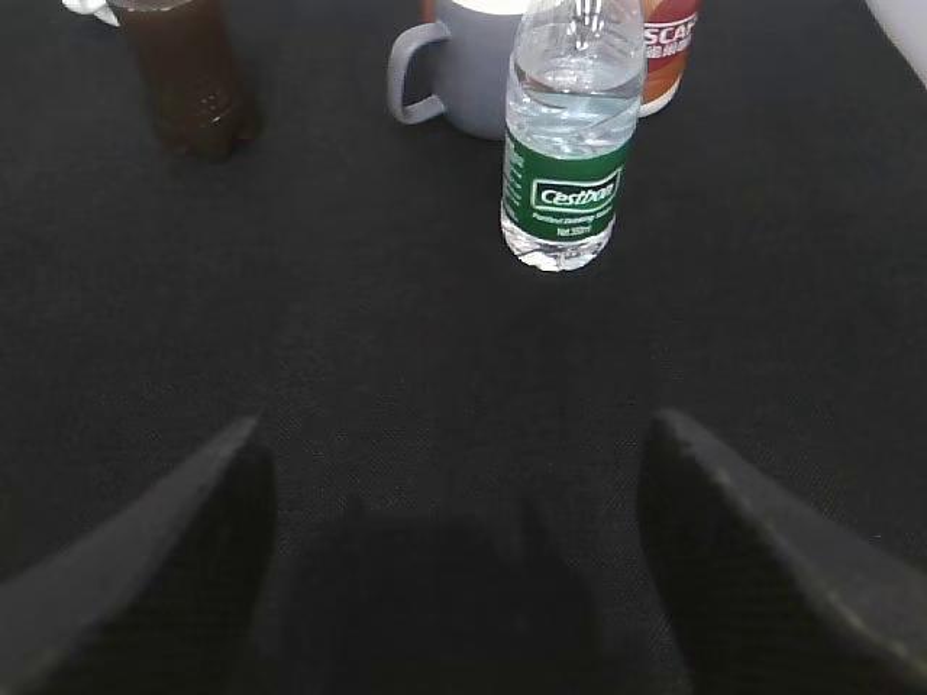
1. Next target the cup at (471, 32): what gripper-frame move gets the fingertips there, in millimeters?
Right 9 mm, up 60 mm, forward 223 mm
